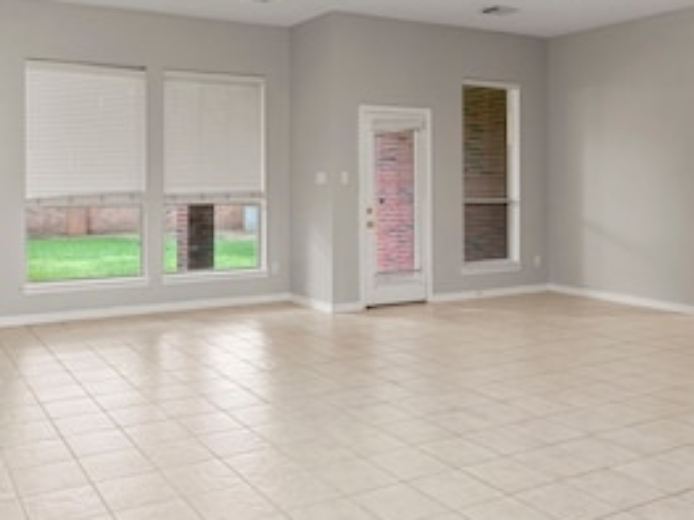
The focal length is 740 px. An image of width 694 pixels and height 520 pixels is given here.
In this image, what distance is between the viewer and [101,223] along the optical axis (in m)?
6.94

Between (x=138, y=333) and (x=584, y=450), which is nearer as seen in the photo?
(x=584, y=450)

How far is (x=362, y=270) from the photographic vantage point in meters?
7.46

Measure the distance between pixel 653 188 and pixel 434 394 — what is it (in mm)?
4315

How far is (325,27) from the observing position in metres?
7.08

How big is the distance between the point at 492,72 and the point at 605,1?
158 centimetres

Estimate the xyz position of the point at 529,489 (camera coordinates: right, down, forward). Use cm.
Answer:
(72, 93, 330)

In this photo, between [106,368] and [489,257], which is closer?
[106,368]

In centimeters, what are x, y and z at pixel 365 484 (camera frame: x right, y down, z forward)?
(5, 93, 327)

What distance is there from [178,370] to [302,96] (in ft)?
11.7

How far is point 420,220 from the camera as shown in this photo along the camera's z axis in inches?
314

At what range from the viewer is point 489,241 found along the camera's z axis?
28.7 feet

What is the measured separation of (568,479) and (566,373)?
6.16ft

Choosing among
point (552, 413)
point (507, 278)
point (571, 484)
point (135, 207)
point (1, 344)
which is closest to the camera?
point (571, 484)

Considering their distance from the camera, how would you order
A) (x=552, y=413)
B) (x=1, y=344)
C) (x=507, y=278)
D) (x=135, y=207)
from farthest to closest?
(x=507, y=278), (x=135, y=207), (x=1, y=344), (x=552, y=413)

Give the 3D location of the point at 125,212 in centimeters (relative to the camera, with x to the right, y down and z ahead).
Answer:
(-214, -46, 687)

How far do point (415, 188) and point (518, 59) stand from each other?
1.99 m

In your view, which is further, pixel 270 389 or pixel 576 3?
pixel 576 3

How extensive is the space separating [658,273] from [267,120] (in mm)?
4166

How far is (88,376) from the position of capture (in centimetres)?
475

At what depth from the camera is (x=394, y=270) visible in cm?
799

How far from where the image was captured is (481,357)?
5620mm

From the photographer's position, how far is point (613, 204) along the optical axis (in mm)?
8195
